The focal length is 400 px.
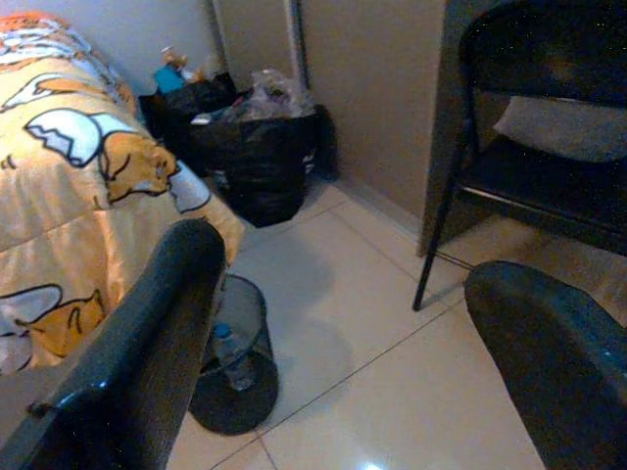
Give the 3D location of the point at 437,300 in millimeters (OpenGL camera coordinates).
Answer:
(315, -171, -1059)

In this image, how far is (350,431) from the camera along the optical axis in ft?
2.712

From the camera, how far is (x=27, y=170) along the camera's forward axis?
60.8 centimetres

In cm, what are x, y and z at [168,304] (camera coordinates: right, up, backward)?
(-2.6, -1.2, -7.1)

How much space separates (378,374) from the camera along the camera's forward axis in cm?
91.6

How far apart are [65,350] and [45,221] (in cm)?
23.5

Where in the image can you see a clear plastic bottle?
(231, 352)

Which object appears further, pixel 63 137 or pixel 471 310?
pixel 63 137

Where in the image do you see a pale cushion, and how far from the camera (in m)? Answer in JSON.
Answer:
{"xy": [563, 121], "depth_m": 0.760}

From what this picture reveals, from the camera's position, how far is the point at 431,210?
1.100 m

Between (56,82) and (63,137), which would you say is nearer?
(63,137)

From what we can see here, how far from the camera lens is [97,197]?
65.0 centimetres

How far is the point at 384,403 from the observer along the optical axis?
0.862 metres

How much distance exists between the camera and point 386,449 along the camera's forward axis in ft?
2.601

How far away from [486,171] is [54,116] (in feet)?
2.645

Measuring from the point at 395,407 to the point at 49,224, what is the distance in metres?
0.737

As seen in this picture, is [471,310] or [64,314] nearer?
[471,310]

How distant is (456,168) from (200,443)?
78.7 centimetres

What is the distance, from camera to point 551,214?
0.729m
